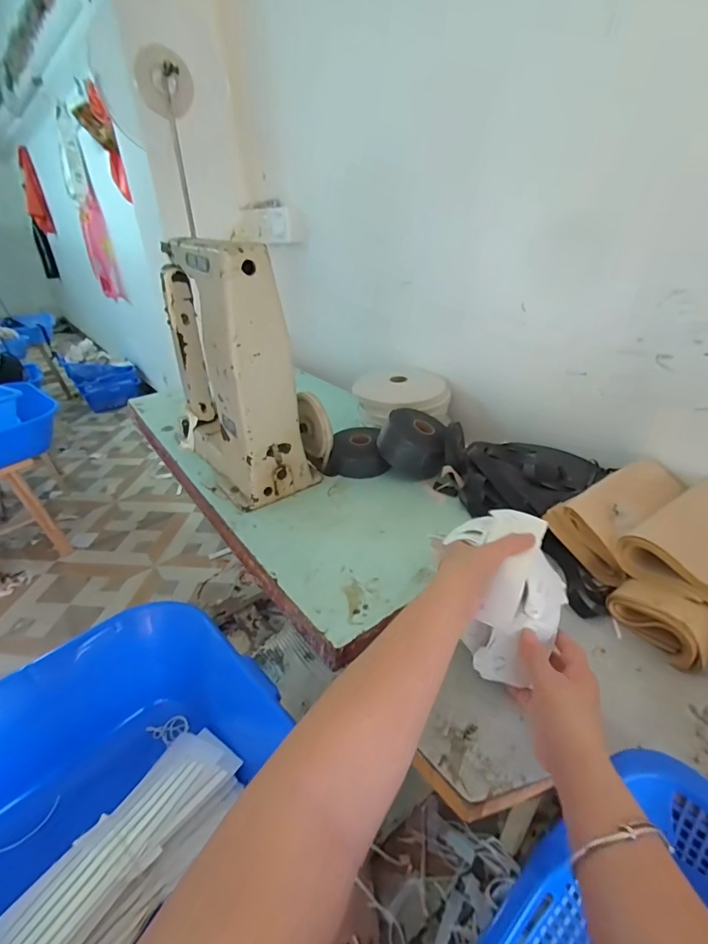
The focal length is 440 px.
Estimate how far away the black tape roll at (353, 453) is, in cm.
85.5
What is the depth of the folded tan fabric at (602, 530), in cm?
63.6
